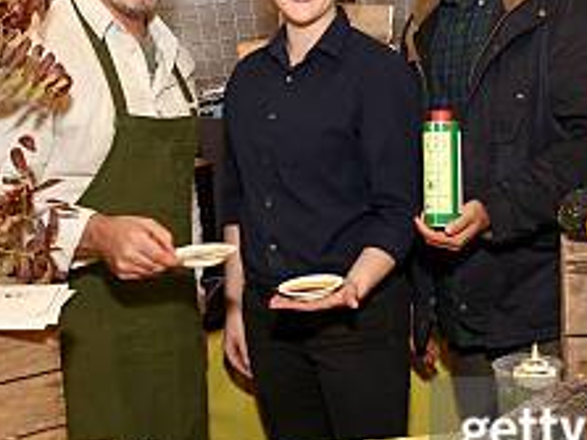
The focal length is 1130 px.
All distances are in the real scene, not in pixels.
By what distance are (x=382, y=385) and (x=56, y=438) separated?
867mm

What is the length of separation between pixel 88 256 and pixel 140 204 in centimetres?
17

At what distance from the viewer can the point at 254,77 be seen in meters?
2.54

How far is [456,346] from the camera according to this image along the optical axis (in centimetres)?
261

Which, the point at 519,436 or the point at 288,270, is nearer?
the point at 519,436

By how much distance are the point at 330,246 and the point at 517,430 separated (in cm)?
88

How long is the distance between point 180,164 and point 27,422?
0.98 metres

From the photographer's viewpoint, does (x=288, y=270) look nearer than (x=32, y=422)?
No

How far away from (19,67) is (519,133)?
110 centimetres

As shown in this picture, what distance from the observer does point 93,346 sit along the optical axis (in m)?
2.50

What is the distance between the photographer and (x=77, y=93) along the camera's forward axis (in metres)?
2.44

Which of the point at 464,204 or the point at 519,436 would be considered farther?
the point at 464,204

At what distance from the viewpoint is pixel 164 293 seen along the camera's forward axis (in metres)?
2.57

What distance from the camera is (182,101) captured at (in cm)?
266

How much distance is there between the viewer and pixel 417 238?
2.53 m

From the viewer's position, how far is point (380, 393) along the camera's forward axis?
243 cm

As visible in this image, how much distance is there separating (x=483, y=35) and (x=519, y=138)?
0.83 ft

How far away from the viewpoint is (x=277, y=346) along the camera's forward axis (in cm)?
250

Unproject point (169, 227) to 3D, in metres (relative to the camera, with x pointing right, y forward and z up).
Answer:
(-0.29, 2.60, -0.02)

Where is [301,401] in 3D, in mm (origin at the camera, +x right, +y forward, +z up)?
(18, 2516, -408)

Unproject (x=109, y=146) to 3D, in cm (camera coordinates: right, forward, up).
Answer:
(-40, 248, 16)
